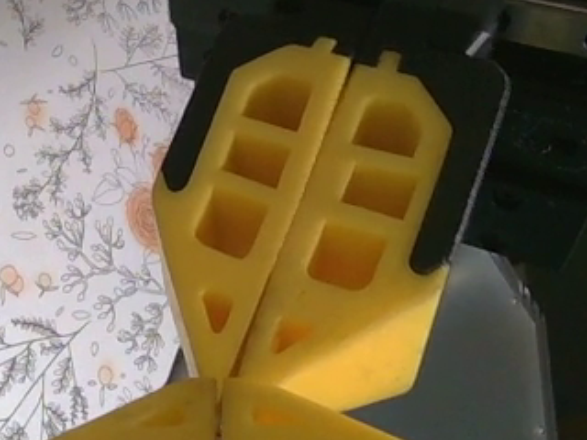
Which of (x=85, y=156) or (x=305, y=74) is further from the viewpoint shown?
(x=85, y=156)

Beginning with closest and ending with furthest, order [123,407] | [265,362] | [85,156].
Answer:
[123,407] → [265,362] → [85,156]

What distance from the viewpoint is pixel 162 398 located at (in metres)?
0.085

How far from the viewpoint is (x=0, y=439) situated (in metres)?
0.285

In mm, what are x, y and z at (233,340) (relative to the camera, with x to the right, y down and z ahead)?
(-9, 18, 111)

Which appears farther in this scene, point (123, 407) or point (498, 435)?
point (498, 435)

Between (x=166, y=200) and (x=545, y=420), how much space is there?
2.858ft

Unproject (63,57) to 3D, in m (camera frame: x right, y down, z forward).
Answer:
(-0.126, -0.089, 0.375)

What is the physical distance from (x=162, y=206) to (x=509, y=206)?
0.082 metres

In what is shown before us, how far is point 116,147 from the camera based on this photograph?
392 millimetres

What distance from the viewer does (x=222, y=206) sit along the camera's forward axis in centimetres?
12.0

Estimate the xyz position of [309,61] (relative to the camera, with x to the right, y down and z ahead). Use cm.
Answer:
(0.3, -2.8, 12.4)

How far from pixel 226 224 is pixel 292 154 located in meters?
0.016

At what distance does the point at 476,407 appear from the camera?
0.724 m

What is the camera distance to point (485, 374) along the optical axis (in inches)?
30.36

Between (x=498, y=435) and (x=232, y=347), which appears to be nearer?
(x=232, y=347)

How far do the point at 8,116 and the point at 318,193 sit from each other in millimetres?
260

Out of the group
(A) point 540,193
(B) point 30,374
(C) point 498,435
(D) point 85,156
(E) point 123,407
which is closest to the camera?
(E) point 123,407

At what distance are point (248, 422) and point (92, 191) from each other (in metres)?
0.306

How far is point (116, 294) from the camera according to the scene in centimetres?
36.2

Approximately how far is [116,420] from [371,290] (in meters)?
0.047

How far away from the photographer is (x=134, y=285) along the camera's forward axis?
0.376 meters

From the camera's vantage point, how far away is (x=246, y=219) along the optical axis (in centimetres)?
12.0
